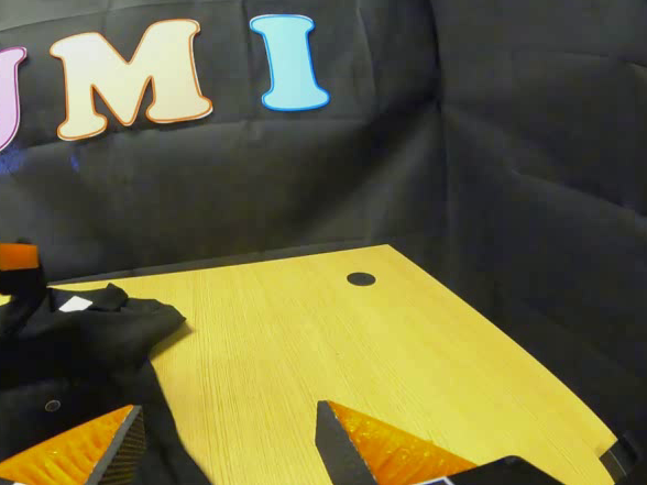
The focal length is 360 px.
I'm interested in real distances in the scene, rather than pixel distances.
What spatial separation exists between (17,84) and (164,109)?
1.195 feet

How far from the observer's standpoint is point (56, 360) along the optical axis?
1.121 ft

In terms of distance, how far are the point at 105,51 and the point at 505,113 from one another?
3.029ft

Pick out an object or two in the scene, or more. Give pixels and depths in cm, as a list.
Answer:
- yellow table [297,344]: 44.6 cm
- black garment [77,365]: 34.1 cm

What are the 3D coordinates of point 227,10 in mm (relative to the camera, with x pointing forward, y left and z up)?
(677, 169, 629)

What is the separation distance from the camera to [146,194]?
717 millimetres

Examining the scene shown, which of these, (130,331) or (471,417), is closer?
(471,417)

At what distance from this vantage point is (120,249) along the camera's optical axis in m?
0.73

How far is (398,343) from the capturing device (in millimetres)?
447

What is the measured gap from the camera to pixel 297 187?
85.2 cm

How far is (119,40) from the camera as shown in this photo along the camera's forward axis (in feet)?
1.96

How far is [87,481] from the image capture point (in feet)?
0.21

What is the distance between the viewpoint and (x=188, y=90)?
2.268 ft

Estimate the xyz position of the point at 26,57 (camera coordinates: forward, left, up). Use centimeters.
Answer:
(51.1, 60.0, 51.3)

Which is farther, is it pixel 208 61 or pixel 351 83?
pixel 351 83

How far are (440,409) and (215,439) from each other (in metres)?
0.23

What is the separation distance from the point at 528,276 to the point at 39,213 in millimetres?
1167

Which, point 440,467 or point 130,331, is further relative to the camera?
point 130,331
